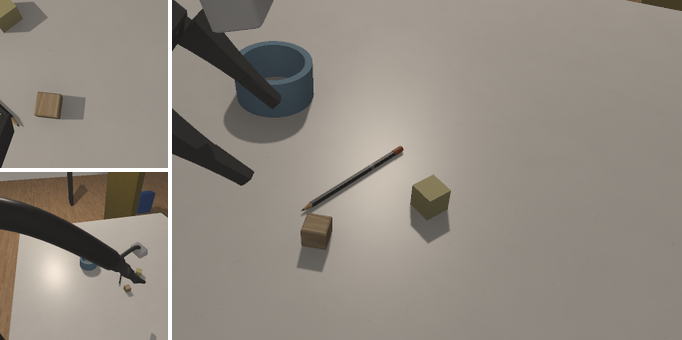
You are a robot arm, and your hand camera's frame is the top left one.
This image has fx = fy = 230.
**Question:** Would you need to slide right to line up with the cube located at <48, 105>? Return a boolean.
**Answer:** False

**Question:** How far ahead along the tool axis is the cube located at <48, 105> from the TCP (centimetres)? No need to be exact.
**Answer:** 12

